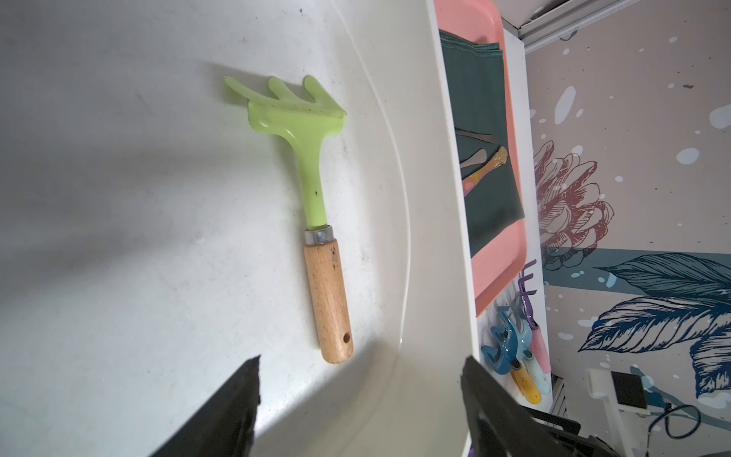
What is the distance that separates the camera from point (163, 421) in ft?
0.420

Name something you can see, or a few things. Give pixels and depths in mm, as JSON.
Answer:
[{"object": "green rake", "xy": [316, 205], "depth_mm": 165}, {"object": "box", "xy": [427, 237], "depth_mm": 188}]

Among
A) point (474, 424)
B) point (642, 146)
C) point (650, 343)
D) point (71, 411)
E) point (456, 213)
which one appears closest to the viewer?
point (474, 424)

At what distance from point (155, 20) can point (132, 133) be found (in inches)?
2.24

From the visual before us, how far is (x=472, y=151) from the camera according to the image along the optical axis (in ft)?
1.111

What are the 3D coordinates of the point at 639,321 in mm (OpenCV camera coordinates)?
(543, 180, 498)

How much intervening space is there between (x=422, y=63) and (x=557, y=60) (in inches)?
21.66

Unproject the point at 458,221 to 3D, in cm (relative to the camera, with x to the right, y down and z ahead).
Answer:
(6.5, -0.1, 17.1)

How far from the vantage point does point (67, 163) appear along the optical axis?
0.358 feet

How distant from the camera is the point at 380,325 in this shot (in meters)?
0.222

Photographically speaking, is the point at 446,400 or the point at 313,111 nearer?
the point at 313,111

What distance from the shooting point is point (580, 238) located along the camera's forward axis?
0.543 m

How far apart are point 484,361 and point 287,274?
0.327 meters

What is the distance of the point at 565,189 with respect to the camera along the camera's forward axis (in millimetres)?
547

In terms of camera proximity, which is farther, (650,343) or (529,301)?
(650,343)

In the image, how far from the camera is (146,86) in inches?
5.00

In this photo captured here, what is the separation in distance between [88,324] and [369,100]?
0.197 meters

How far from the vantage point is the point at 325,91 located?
190mm
